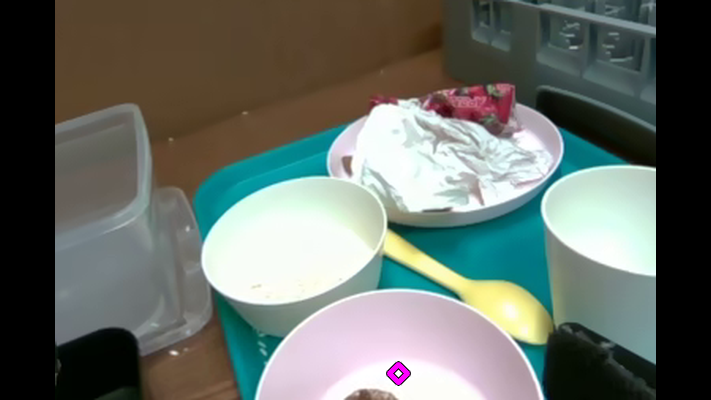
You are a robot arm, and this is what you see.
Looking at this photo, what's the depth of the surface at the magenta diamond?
Somewhere near 26.1cm.
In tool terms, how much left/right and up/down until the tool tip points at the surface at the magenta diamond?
Move the gripper 5.1cm right and 13.9cm down.
